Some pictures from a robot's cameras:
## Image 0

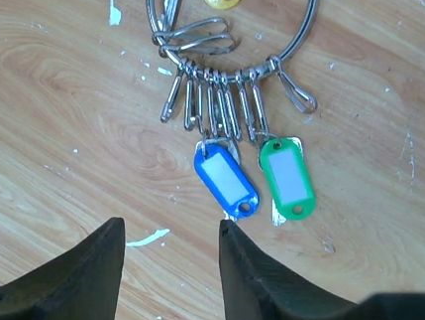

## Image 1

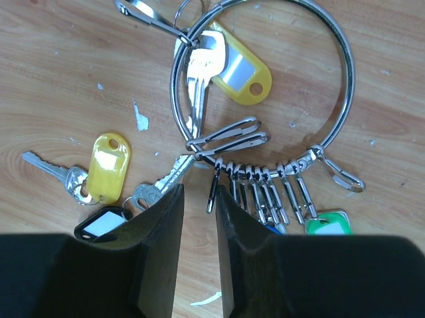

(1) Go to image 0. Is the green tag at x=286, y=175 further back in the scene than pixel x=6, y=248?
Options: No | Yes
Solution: No
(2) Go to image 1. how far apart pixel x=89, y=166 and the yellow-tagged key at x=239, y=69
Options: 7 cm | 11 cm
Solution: 11 cm
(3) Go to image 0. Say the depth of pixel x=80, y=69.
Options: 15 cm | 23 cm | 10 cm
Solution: 23 cm
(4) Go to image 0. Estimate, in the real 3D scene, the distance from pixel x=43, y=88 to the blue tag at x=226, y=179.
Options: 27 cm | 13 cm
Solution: 13 cm
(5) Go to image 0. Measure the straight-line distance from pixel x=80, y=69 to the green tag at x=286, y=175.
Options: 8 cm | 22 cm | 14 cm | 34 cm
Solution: 14 cm
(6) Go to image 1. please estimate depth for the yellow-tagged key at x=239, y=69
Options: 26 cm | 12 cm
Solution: 12 cm
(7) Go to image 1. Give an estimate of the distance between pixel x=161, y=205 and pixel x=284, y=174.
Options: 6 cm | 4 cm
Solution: 6 cm
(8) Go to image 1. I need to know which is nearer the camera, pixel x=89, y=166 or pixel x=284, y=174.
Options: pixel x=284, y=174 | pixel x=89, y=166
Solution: pixel x=284, y=174
